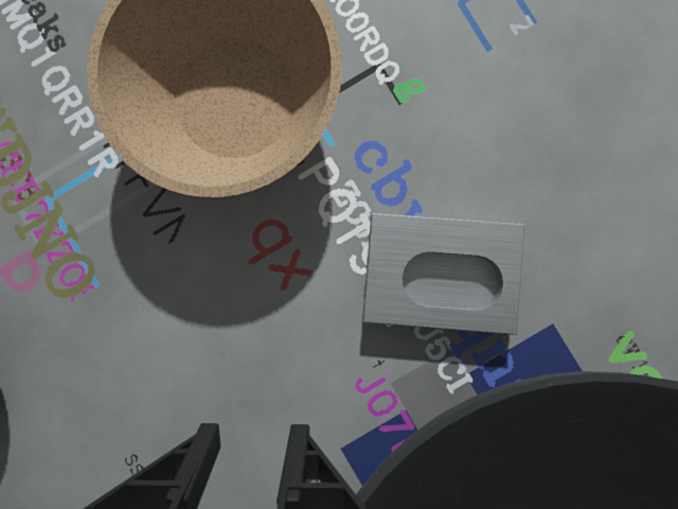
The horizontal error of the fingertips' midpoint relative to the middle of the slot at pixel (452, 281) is 8.8 centimeters.
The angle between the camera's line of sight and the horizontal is 87 degrees.
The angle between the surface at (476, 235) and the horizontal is 0 degrees.
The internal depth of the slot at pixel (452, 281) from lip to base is 1.0 centimeters.
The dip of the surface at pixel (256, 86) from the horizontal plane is 0 degrees.
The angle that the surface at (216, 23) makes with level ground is 51 degrees.
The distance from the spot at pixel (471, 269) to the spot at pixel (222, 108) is 15.1 centimeters.
